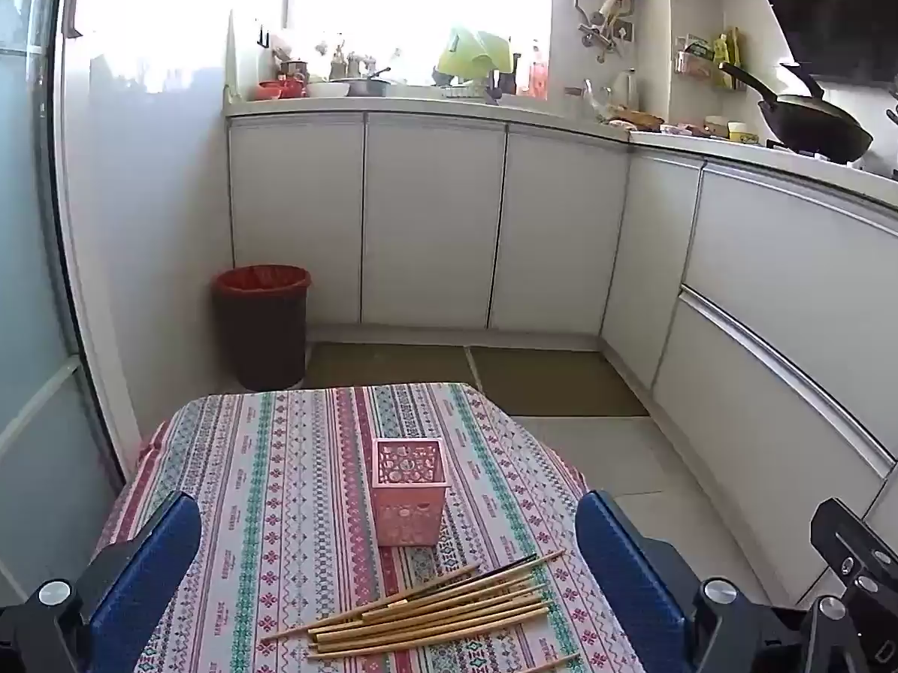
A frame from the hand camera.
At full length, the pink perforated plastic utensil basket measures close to 12.0 centimeters.
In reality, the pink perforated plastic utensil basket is 7.4 centimeters wide.
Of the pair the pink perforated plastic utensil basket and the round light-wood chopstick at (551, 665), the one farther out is the pink perforated plastic utensil basket.
